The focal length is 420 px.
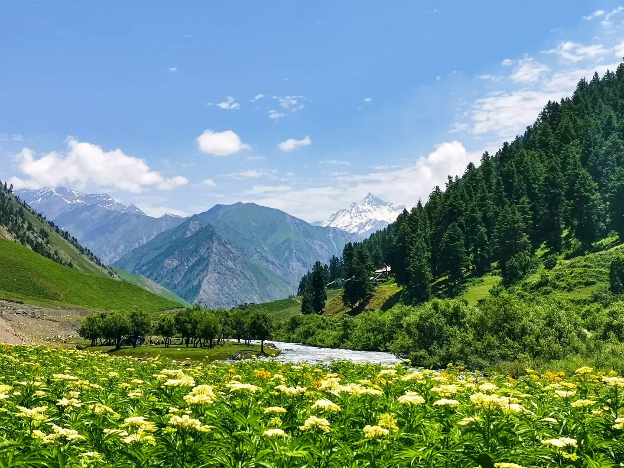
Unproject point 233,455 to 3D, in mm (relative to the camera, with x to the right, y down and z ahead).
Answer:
(-1083, 3047, 5797)

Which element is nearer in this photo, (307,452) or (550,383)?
(307,452)

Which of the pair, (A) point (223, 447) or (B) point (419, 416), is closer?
(A) point (223, 447)

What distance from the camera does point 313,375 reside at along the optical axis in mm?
15117

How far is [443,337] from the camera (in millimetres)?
56000

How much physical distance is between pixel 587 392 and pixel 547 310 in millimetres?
41519

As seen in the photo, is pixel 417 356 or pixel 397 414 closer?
pixel 397 414

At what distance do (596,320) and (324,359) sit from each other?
32492mm

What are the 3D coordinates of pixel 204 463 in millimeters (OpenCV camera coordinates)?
(-1436, 3055, 5613)

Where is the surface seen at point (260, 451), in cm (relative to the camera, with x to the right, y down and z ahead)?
(-68, 284, 549)

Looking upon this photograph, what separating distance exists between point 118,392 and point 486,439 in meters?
9.19

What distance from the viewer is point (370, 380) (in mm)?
12445

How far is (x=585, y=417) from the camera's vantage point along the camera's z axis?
312 inches

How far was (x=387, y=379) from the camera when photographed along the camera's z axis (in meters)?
11.0

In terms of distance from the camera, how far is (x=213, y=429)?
6.78 meters

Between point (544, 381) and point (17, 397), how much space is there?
49.3ft

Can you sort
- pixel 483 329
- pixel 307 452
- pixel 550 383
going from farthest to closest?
1. pixel 483 329
2. pixel 550 383
3. pixel 307 452

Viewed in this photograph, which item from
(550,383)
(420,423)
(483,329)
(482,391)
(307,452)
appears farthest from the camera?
(483,329)

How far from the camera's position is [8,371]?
15.7 meters

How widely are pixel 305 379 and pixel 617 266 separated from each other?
7049 centimetres

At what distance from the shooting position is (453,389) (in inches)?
334

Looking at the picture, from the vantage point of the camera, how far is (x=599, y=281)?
68.9 meters

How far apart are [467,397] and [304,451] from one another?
5.60 meters
